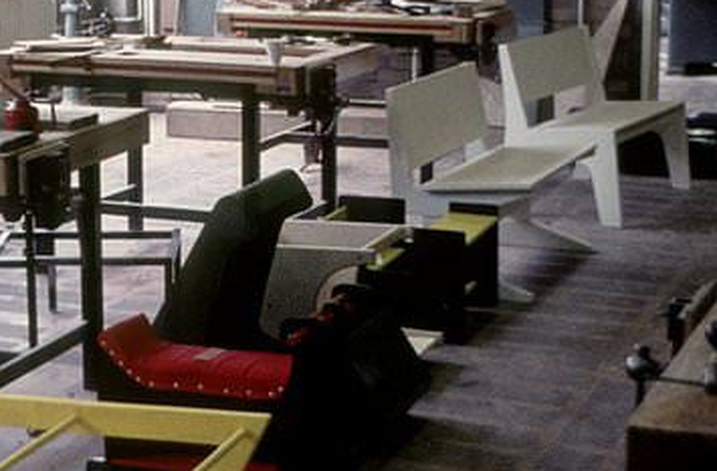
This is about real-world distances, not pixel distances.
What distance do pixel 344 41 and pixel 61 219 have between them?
3463 millimetres

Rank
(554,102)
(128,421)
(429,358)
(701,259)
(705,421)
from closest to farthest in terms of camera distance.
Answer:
(705,421) < (128,421) < (429,358) < (701,259) < (554,102)

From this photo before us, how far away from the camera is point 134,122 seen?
4.49 metres

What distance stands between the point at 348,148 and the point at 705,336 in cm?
680

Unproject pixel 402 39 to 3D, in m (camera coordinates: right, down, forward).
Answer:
(0.21, -0.91, 7.59)

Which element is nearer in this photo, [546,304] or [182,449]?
[182,449]

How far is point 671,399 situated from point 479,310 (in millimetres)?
3681

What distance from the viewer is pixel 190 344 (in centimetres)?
425

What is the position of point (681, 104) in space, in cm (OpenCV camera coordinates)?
(153, -63, 788)

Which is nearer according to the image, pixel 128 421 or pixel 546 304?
pixel 128 421

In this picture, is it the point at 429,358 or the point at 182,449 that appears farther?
the point at 429,358

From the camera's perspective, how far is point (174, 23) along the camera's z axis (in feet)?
33.5

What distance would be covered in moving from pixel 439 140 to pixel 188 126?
3351 millimetres

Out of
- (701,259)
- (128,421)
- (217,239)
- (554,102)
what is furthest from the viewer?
(554,102)

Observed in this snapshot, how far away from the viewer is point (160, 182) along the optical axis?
790 cm

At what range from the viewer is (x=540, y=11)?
362 inches

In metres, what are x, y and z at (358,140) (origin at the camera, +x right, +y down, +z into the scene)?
(0.00, -0.47, 8.14)

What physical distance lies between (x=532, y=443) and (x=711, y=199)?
11.6ft

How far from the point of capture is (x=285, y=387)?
12.7 feet

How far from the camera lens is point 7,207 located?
4.15m

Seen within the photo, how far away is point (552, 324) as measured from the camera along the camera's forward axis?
562cm

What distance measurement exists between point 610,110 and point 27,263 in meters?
3.35

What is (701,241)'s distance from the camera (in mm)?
6885
